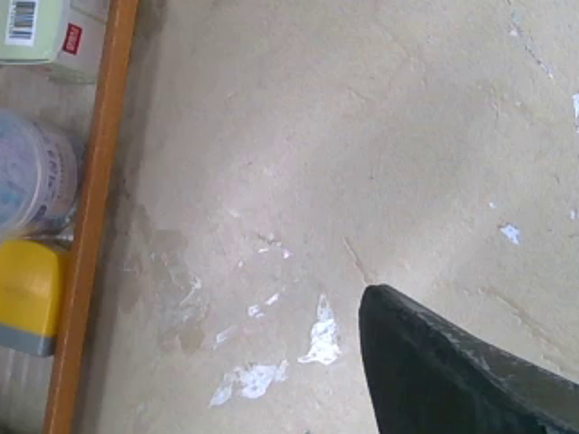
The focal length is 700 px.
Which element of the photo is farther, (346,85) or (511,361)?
(346,85)

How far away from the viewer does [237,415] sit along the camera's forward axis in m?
0.317

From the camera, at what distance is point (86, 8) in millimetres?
301

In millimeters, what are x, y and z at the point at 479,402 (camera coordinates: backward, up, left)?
(-94, -24, -24)

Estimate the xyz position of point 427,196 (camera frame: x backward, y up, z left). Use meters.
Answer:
(-0.294, 0.009, -0.055)

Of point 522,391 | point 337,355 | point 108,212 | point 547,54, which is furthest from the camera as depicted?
point 108,212

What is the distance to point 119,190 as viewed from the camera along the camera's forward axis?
1.105 ft

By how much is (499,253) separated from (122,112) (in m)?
0.183

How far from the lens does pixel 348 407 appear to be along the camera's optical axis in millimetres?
303

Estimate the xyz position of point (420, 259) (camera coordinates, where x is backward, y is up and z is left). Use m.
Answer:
(-0.295, -0.017, -0.052)

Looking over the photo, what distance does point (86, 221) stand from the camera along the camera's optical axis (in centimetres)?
31.2

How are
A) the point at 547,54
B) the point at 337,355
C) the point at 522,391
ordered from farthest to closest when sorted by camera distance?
the point at 337,355 > the point at 547,54 > the point at 522,391

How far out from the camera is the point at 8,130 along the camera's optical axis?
0.297 meters

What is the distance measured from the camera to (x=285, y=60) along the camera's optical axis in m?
0.313

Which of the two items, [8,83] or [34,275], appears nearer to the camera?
[34,275]

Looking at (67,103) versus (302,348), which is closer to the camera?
(302,348)

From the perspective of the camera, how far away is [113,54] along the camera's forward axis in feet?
1.014

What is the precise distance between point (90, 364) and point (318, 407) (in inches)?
4.55

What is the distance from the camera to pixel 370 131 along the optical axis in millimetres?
302

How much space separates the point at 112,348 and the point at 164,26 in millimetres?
160

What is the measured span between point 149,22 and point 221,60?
44 mm

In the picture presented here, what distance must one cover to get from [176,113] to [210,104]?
0.059 ft

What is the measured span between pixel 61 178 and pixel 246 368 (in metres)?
0.121
